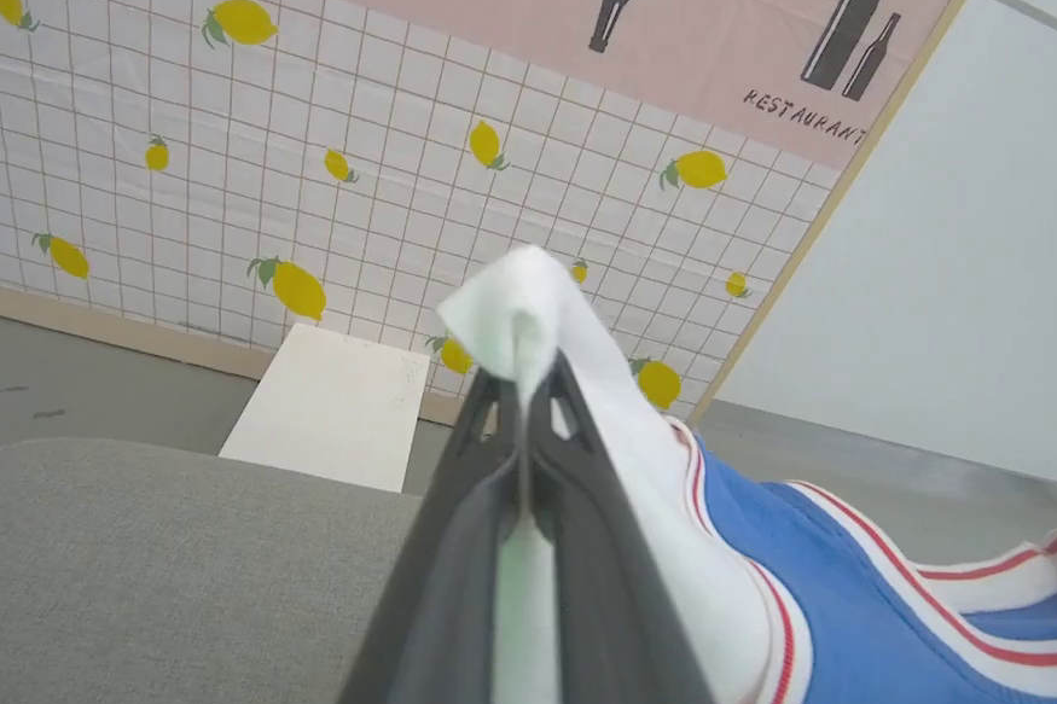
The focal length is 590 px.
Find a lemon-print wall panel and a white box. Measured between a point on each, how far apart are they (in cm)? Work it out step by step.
Lemon-print wall panel: at (214, 151), depth ≈ 75.7 cm
White box: at (327, 405), depth ≈ 79.7 cm
Gap in the image plane ≈ 36.1 cm
Depth gap = 79.7 - 75.7 = 4.0 cm
Straight-line distance = sqrt(gap in the image plane^2 + depth gap^2) = sqrt(36.1^2 + 4.0^2) = 36.3 cm
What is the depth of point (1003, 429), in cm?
127.7
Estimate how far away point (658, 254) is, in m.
0.837
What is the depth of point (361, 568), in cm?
39.0
